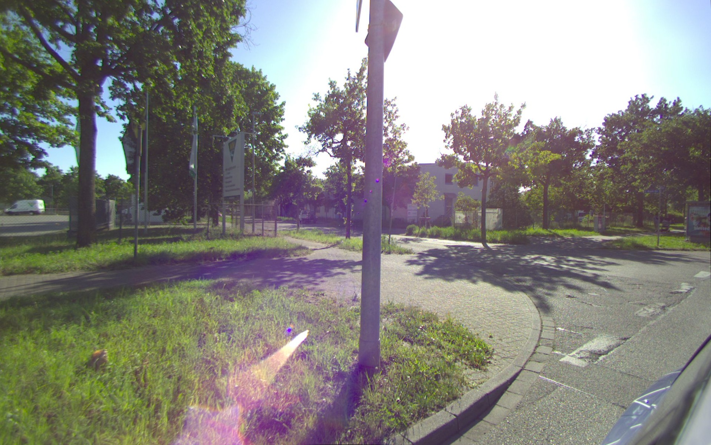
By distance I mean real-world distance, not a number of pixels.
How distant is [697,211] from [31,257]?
31.5m

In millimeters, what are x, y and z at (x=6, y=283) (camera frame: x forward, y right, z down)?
(6160, -5765, 1043)

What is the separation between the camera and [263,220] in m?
18.8

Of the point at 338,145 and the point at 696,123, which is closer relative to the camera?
the point at 338,145

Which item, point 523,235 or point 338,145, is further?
point 523,235

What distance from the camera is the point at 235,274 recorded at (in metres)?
7.49

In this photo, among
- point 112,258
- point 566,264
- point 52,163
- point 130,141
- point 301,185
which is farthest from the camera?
point 301,185

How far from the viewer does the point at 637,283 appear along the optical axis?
831cm

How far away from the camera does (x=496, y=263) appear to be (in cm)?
1154

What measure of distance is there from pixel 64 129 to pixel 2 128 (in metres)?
1.84

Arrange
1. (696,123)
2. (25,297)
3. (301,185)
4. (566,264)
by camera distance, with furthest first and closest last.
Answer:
(696,123) > (301,185) > (566,264) > (25,297)

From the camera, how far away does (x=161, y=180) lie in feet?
64.6

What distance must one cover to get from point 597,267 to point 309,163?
16014 mm

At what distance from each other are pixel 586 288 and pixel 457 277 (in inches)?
103

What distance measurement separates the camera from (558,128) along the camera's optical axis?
26944 millimetres

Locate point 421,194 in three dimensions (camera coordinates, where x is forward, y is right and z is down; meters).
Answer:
(27.42, 5.26, -1.72)

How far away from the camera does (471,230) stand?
23.5 meters

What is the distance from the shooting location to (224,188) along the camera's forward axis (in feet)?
60.8

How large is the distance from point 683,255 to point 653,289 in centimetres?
908

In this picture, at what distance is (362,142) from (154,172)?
39.9 feet

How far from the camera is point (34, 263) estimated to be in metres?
7.24

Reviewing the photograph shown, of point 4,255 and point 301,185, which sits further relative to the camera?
point 301,185

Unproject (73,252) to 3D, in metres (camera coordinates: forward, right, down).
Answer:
(8.30, -6.26, 0.74)
